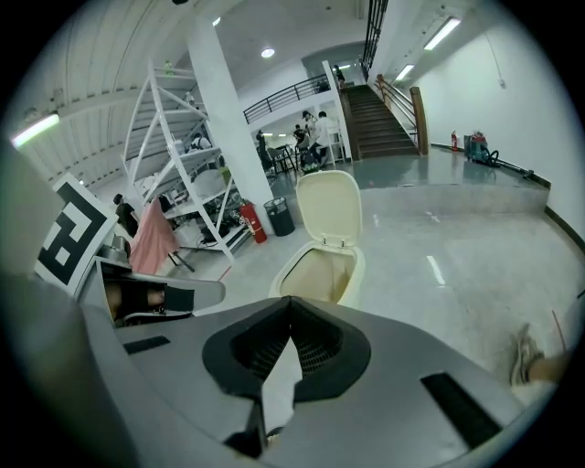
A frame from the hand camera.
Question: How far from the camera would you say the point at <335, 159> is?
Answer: 263.9 centimeters

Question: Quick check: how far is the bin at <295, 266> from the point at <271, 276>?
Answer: 56.3 centimeters

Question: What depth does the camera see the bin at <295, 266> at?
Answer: 43.6 centimeters

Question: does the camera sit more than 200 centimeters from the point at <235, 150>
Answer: Nope

